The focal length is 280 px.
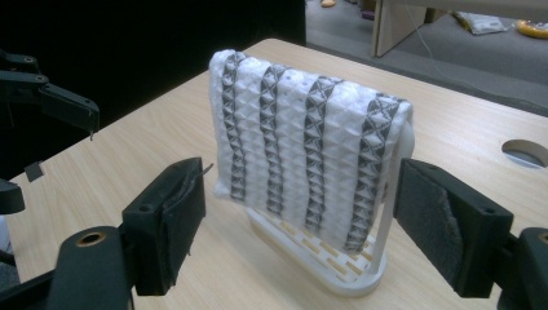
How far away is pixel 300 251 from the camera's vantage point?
26.9 cm

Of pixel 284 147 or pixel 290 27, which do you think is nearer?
pixel 284 147

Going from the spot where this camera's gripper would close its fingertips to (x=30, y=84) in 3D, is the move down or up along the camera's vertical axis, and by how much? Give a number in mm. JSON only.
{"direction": "up", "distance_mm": 56}

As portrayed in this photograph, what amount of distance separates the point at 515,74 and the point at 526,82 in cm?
7.8

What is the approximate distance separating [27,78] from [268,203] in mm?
197

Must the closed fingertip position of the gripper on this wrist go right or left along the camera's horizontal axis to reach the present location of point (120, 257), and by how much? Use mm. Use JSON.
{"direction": "left", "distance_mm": 39}

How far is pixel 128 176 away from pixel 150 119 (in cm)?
13.7

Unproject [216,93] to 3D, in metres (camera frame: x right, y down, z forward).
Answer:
(-0.041, -0.045, 0.204)

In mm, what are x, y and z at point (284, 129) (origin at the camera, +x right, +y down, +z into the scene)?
(7, -16, 180)

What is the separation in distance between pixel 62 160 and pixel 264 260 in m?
0.395

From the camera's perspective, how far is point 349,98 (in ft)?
0.469

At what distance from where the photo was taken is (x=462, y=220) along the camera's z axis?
6.9 cm

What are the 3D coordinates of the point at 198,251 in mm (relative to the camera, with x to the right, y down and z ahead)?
(-84, 107, 312)

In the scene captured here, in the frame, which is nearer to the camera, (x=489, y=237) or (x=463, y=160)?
(x=489, y=237)

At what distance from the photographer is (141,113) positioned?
530mm

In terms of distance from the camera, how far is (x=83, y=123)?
0.212 m

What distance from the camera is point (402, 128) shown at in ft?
0.432

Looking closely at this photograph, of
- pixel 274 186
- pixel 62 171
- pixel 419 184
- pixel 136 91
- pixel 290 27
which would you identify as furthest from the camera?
pixel 290 27

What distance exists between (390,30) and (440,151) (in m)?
1.619

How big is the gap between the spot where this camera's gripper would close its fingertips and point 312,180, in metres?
0.081

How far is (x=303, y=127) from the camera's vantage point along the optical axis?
167 millimetres

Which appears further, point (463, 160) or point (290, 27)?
point (290, 27)

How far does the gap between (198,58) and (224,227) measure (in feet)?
3.750

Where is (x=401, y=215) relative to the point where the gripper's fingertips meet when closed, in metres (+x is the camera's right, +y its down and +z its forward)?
(0.035, 0.014, -0.017)

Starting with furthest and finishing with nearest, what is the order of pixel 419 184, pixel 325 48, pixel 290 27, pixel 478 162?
pixel 325 48, pixel 290 27, pixel 478 162, pixel 419 184

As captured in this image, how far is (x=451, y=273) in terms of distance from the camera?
7.2 cm

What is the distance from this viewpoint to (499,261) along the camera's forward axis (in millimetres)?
65
